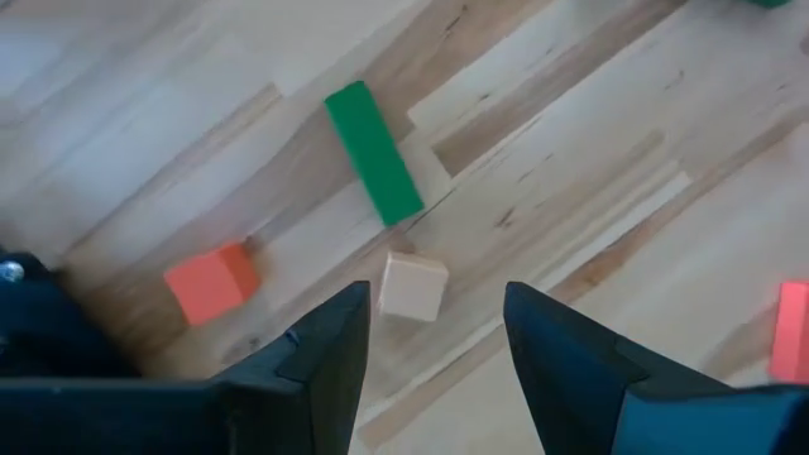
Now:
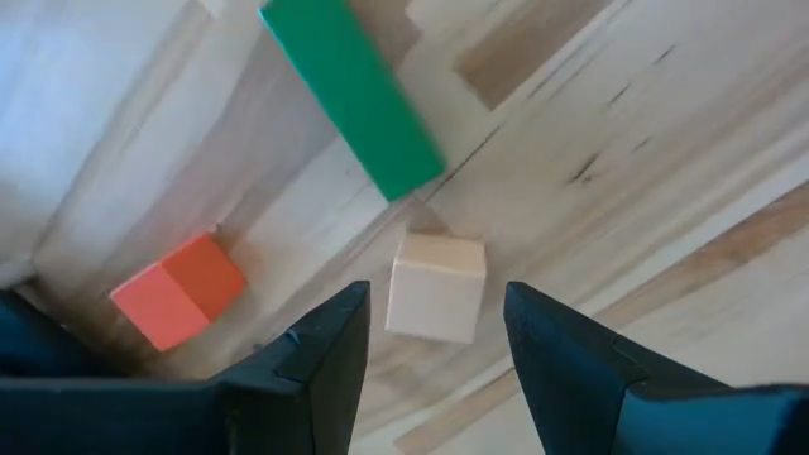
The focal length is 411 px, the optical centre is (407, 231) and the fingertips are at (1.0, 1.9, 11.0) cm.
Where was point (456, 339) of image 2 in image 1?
[427, 320]
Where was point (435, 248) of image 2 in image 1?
[414, 258]
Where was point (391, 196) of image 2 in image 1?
[387, 221]
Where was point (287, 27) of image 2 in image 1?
[339, 109]
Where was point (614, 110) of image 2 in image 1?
[523, 184]
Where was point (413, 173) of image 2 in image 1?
[404, 208]
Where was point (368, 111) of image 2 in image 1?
[381, 166]
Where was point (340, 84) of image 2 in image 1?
[366, 147]
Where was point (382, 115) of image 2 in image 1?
[389, 169]
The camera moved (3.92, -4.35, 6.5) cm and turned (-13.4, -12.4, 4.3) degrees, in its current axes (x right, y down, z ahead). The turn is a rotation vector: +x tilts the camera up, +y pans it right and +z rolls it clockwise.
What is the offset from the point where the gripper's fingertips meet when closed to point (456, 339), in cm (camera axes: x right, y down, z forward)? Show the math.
Same point in image 1: (427, 320)
Lens distortion: small
Corrected for the turn = (427, 320) rotated by (13.4, 12.4, -4.3) degrees = (521, 218)
Shift in y = 218 - 339 = -121 px
Pixels from centre = 218 - 231 = -13 px
Depth = (focal length * move down - pixels from centre * move ahead) / shift = (411 * (-4.35) - (-13) * 6.5) / (-121) = (-1787.85 - (-84.5)) / (-121) = -1703.35 / (-121) = 14.1 cm
Right of the camera = (x - centre x) * depth / focal length = (456 - 407) * 14.1 / 411 = 1.7 cm
Down from the camera = (y - centre y) * depth / focal length = (339 - 231) * 14.1 / 411 = 3.7 cm
From the fingertips = (right, down, depth) - fingertips = (1.7, 3.7, 14.1) - (1.0, 1.9, 11.0) = (0.7, 1.8, 3.1) cm
Between the fingers? no
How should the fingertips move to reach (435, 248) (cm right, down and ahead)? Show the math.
Same point in image 1: (414, 258)
Lens distortion: small
Corrected for the turn = (414, 258) rotated by (13.4, 12.4, -4.3) degrees = (504, 156)
Shift in y = 156 - 248 = -92 px
Pixels from centre = 156 - 231 = -75 px
Depth = (focal length * move down - pixels from centre * move ahead) / shift = (411 * (-4.35) - (-75) * 6.5) / (-92) = (-1787.85 - (-487.5)) / (-92) = -1300.35 / (-92) = 14.1 cm
Right of the camera = (x - centre x) * depth / focal length = (435 - 407) * 14.1 / 411 = 1.0 cm
Down from the camera = (y - centre y) * depth / focal length = (248 - 231) * 14.1 / 411 = 0.6 cm
From the fingertips = (right, down, depth) - fingertips = (1.0, 0.6, 14.1) - (1.0, 1.9, 11.0) = (0.0, -1.3, 3.1) cm
Between the fingers? no
